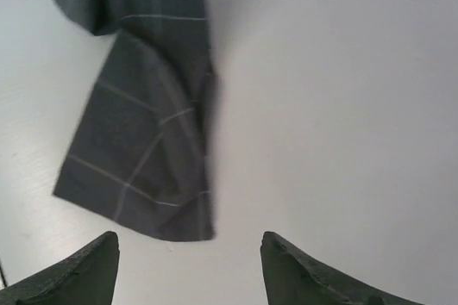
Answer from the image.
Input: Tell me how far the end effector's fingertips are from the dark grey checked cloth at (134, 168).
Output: about 22.3 cm
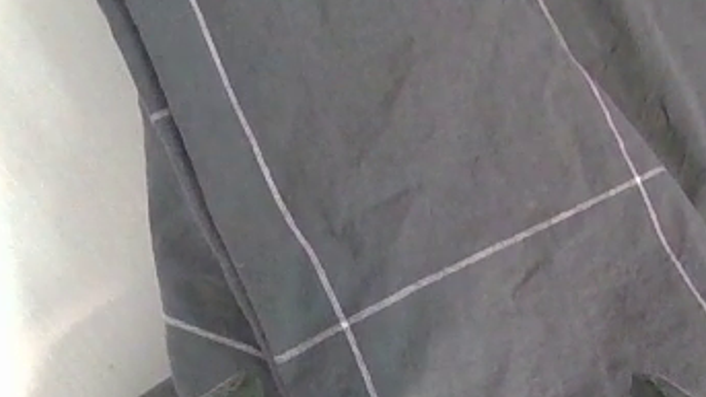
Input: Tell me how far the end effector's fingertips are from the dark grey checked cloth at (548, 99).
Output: about 9.6 cm
